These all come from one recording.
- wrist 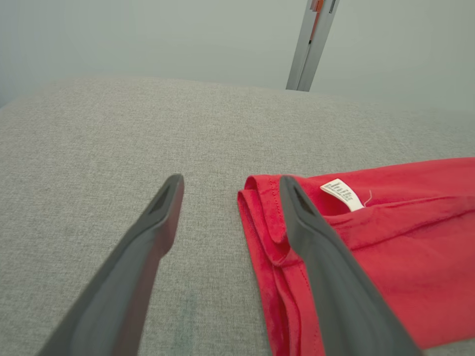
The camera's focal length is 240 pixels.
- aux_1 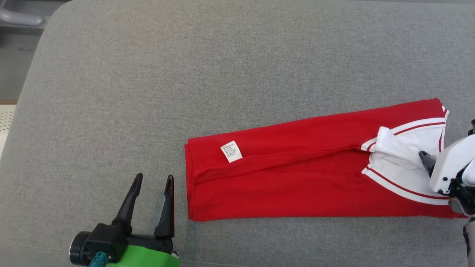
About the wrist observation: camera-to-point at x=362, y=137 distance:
12.4 inches
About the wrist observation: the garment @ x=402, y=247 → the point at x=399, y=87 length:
29.1 inches
